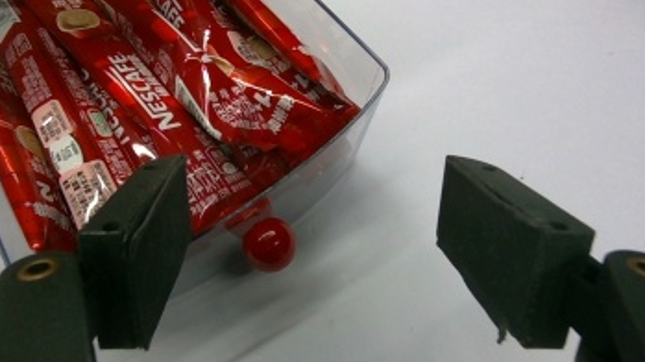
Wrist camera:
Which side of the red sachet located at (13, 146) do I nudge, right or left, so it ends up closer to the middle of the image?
left

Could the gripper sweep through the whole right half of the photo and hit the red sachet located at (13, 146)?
no

